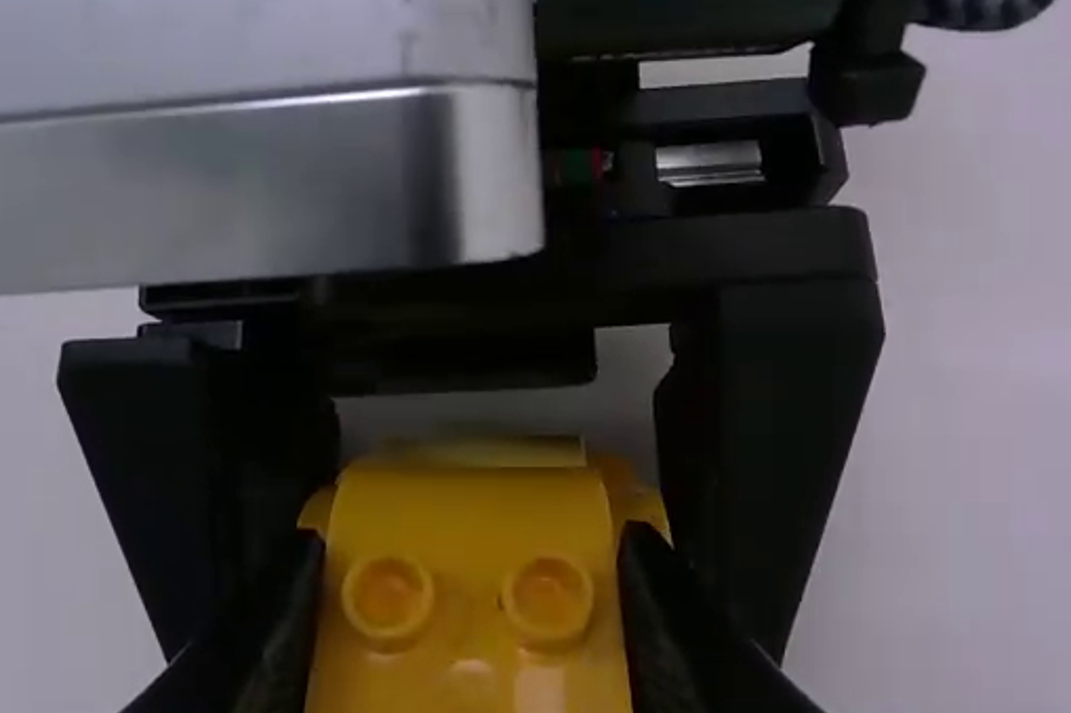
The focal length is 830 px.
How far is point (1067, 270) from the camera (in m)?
0.18
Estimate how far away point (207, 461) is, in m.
0.10
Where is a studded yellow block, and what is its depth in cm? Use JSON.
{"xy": [472, 634], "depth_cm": 8.4}
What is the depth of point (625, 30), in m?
0.07
